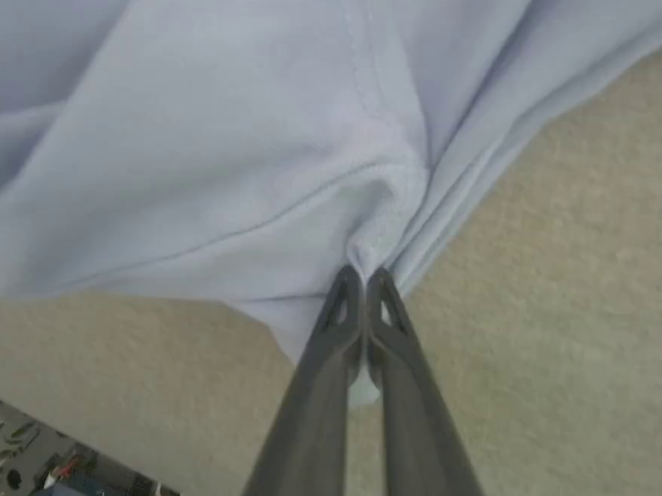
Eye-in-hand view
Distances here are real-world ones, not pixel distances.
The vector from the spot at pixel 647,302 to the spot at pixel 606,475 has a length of 54mm.
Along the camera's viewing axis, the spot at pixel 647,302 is 102mm out.
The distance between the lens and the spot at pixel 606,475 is 106mm.
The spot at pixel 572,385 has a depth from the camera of 108mm.
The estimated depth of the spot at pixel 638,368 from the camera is 103mm.
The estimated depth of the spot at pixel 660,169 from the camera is 101mm.
